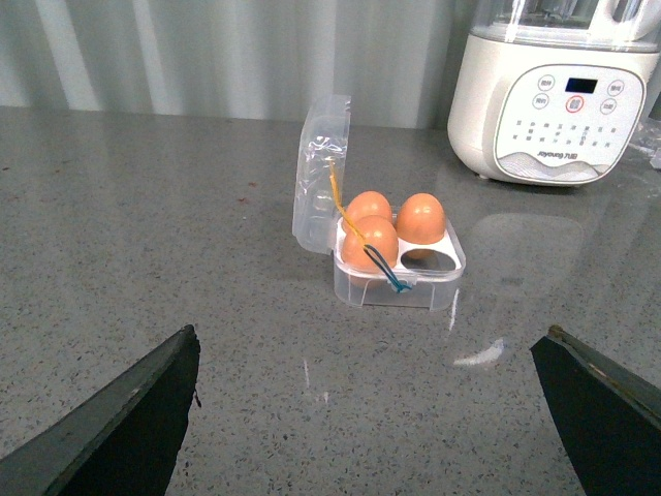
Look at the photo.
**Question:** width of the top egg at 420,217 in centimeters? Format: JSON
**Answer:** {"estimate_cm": 3.8}

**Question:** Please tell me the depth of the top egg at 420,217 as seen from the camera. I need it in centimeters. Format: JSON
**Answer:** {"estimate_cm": 32.3}

